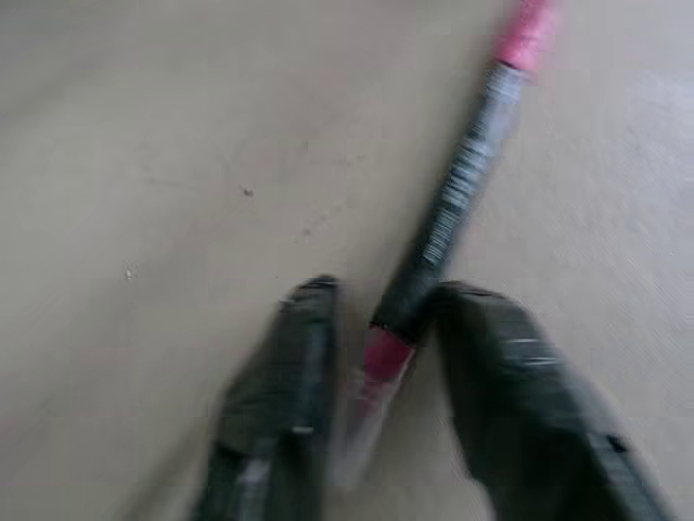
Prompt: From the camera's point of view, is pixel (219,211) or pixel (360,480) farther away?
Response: pixel (219,211)

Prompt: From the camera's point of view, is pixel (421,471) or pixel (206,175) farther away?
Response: pixel (206,175)

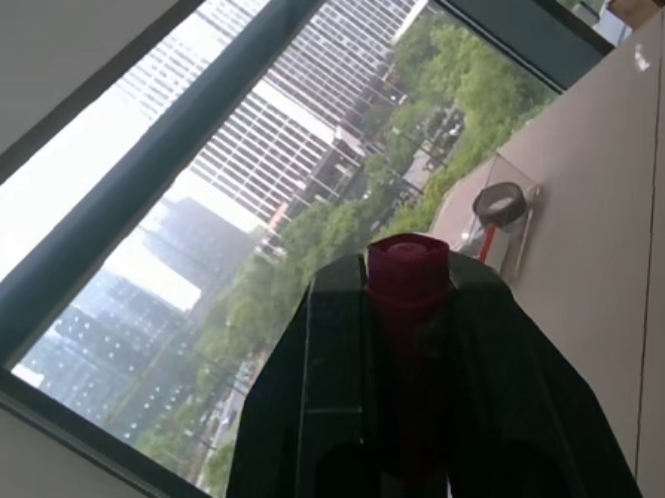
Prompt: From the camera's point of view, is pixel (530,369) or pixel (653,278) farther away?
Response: pixel (653,278)

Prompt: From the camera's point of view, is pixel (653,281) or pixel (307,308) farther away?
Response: pixel (653,281)

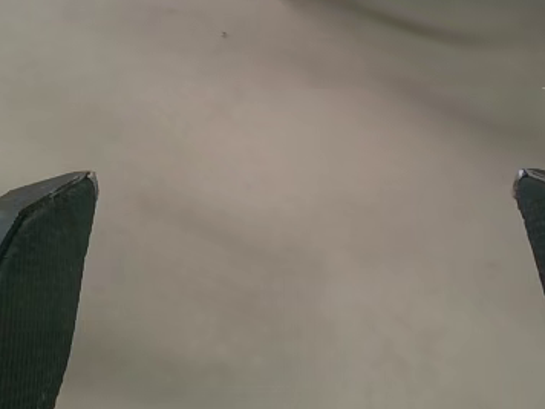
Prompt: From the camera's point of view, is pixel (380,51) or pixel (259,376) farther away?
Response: pixel (380,51)

